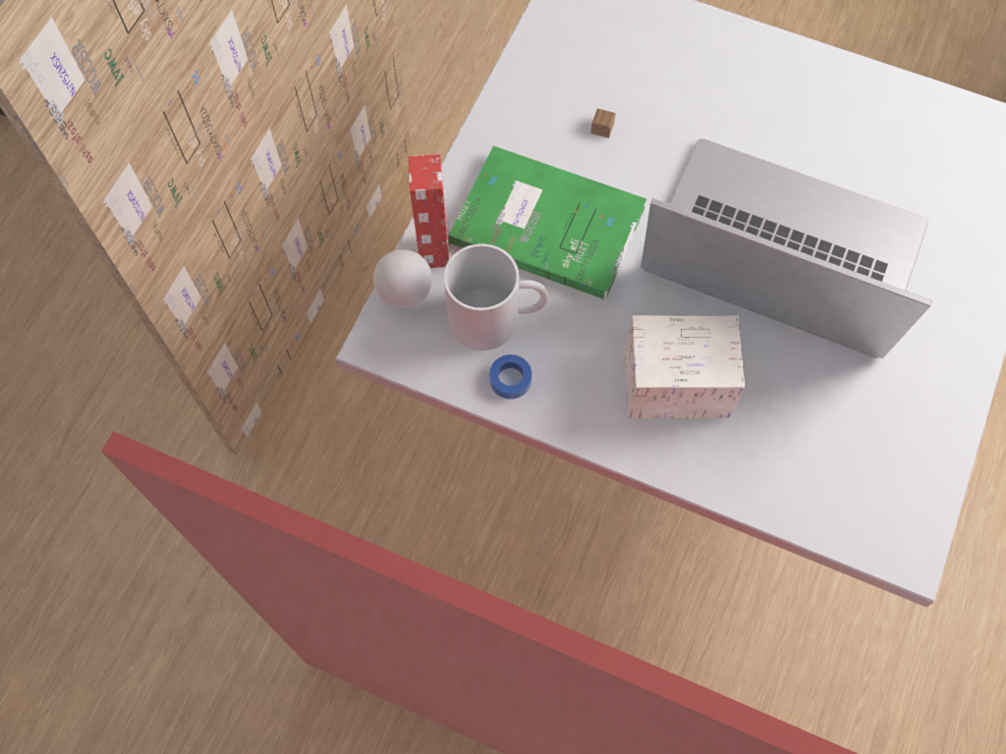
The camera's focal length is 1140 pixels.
Operator: Tell me the distance between the book at (549, 221) and the laptop at (782, 270). Use feet.
Robot: around 1.1 feet
Operator: What's farther from the viewpoint: the cube at (602, 123) or the laptop at (782, 270)?
Robot: the cube
Operator: what depth is the book at (549, 221) at
Use feet.
Robot: around 4.9 feet
Operator: Guess how far the mug at (481, 288) is from the lens. Use feet.
Robot: around 4.9 feet
Operator: Distance between the cube at (602, 123) and the point at (314, 277) please
Use feet.
Robot: around 2.6 feet
